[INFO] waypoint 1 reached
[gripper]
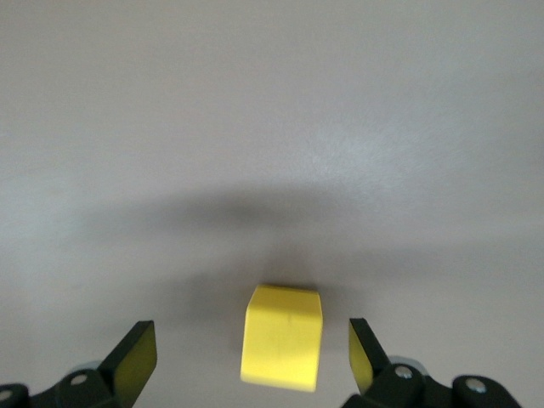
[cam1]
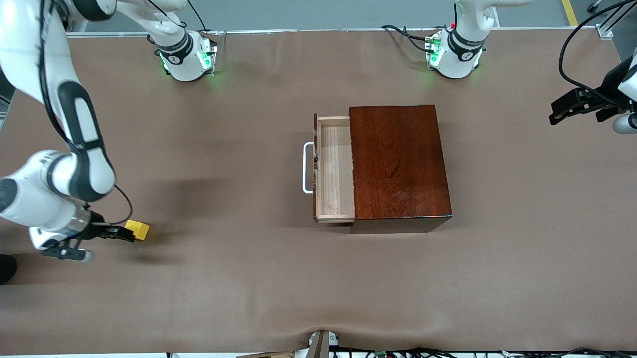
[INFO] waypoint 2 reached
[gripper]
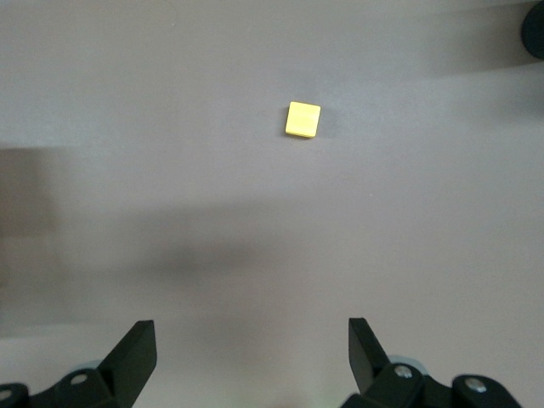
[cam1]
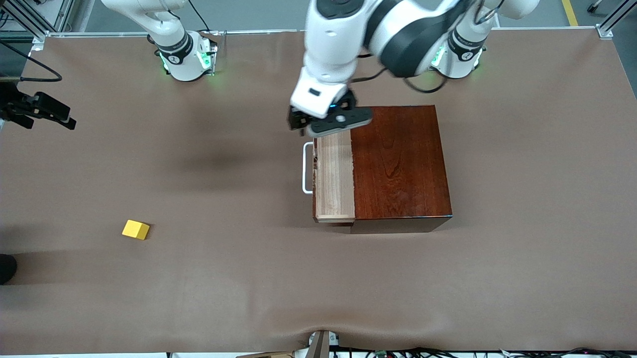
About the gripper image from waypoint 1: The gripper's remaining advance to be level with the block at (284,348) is two inches.
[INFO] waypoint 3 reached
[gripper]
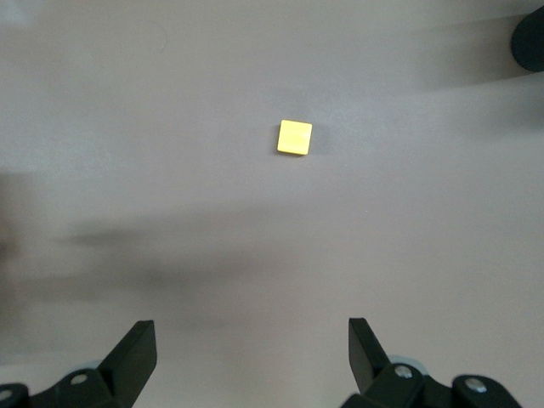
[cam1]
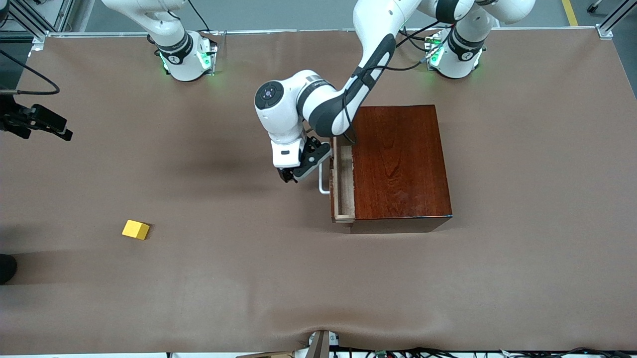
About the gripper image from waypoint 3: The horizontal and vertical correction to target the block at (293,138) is two inches right and five inches up.
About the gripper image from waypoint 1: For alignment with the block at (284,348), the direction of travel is right.
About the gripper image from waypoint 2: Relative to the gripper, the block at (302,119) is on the right.
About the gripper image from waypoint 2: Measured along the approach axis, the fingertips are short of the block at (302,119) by fifteen inches.
